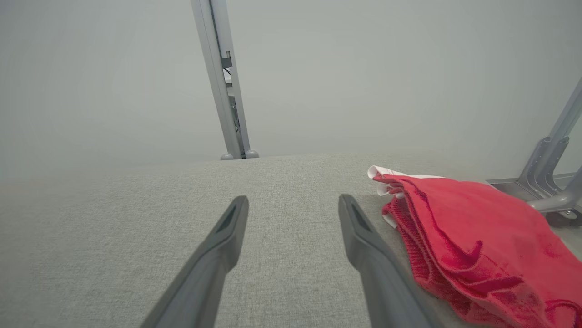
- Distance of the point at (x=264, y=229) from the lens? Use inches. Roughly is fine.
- 9 inches
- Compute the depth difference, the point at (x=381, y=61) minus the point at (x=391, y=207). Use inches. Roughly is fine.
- 14 inches
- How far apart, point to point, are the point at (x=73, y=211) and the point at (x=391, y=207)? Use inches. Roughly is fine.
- 14 inches
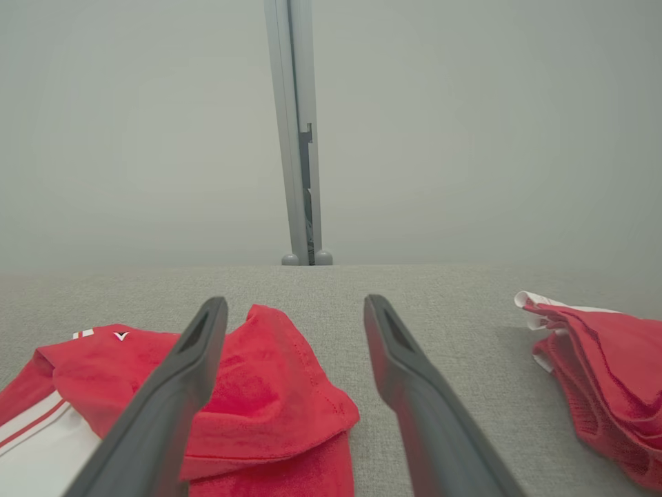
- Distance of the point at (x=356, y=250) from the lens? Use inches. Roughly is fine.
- 30 inches
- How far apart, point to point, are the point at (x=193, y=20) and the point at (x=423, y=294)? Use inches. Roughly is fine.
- 23 inches
